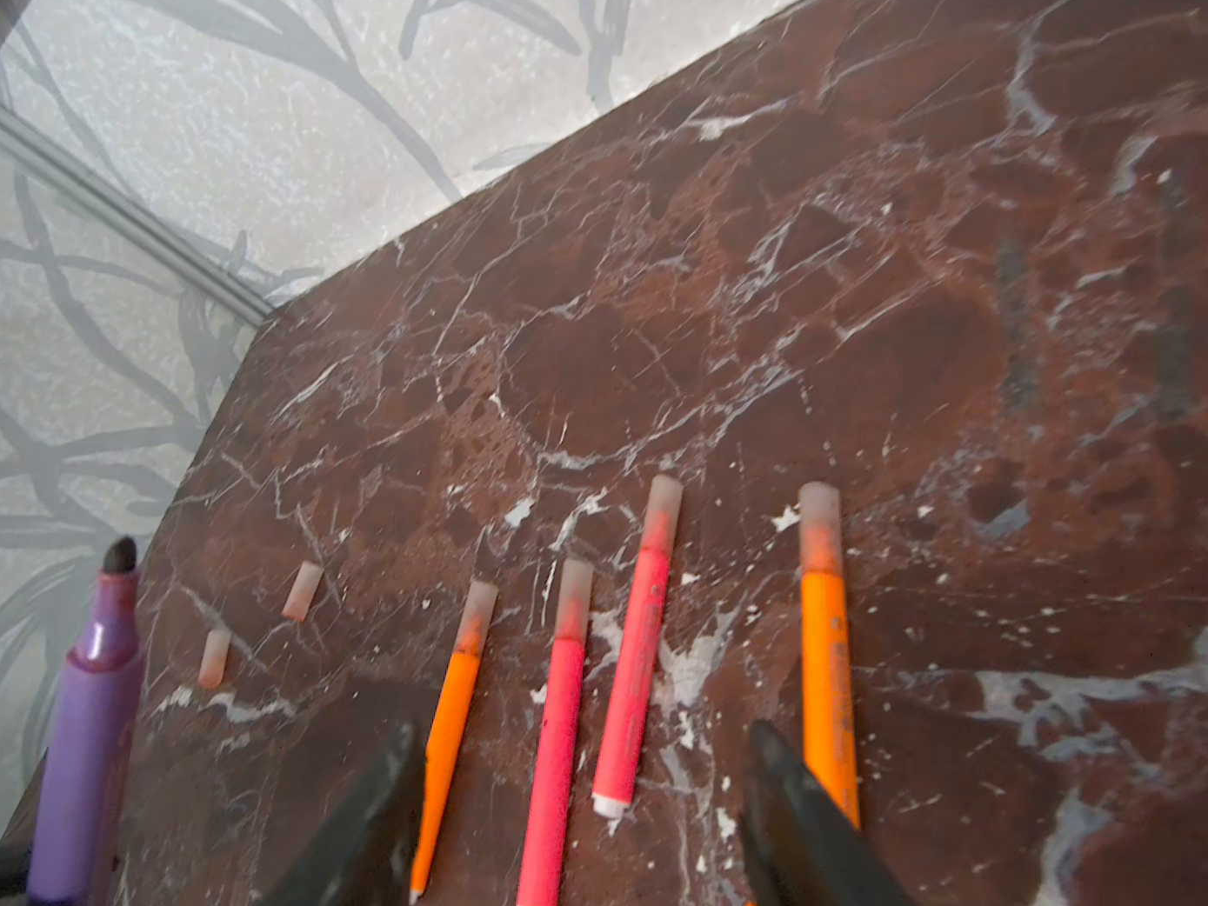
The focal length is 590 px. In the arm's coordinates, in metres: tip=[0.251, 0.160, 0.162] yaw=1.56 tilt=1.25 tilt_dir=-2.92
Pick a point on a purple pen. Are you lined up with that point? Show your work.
Purple pen: pixel (101, 679)
Where the gripper would land, going straight down: (841, 840)
Gap right in the image ≈ -0.099 m
Gap up in the image ≈ 0.019 m
Image right, in the arm's axes = (cos(yaw), sin(yaw)) = (cos(1.56), sin(1.56)) = (0.011, 1.000)
Image up, in the arm's axes = (-sin(yaw), cos(yaw)) = (-1.000, 0.011)
Move = gap right × image right + gap up × image up = -0.099 × (0.011, 1.000) + 0.019 × (-1.000, 0.011) = (-0.020, -0.099) m
Target = tip + move = (0.251, 0.160) + (-0.020, -0.099) = (0.231, 0.061) m
Distance to move = √((-0.020)² + (-0.099)²) = 0.101 m
Lined up (within 0.02 m)? 0.101 ≥ 0.02, so no
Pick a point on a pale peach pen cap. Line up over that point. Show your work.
Pale peach pen cap: pixel (483, 596)
Where the gripper would land, going straight down: (841, 840)
Gap right in the image ≈ -0.152 m
Gap up in the image ≈ 0.111 m
Image right, in the arm's axes = (cos(yaw), sin(yaw)) = (cos(1.56), sin(1.56)) = (0.011, 1.000)
Image up, in the arm's axes = (-sin(yaw), cos(yaw)) = (-1.000, 0.011)
Move = gap right × image right + gap up × image up = -0.152 × (0.011, 1.000) + 0.111 × (-1.000, 0.011) = (-0.113, -0.151) m
Target = tip + move = (0.251, 0.160) + (-0.113, -0.151) = (0.138, 0.009) m
Distance to move = √((-0.113)² + (-0.151)²) = 0.189 m
Already lined up (within 0.02 m)? 0.189 ≥ 0.02, so no
